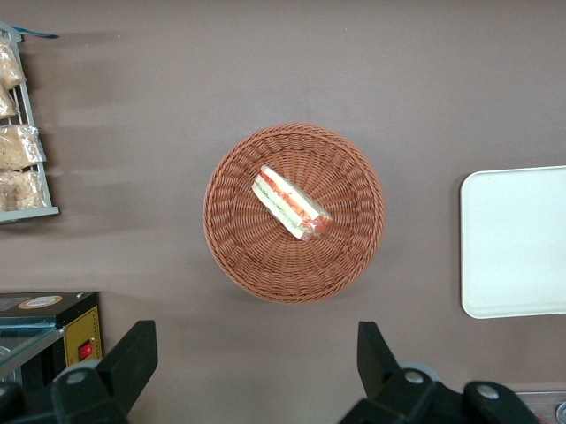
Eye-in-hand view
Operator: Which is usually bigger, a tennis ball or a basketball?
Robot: A basketball is usually bigger than a tennis ball.
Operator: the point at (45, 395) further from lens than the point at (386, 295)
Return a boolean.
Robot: False
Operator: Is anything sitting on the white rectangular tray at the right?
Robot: No, the visible part of the white tray is empty.
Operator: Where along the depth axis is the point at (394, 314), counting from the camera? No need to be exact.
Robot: 63 cm.
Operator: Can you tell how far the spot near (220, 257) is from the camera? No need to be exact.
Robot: 56 cm.
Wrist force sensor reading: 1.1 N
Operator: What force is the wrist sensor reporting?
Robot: The wrist sensor is reporting 1.1 N.
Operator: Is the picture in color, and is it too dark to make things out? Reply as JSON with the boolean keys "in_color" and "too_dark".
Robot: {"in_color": true, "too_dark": false}
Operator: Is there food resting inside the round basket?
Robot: Yes, a sandwich is lying in the round basket.
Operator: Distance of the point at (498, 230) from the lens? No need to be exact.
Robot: 60 cm.
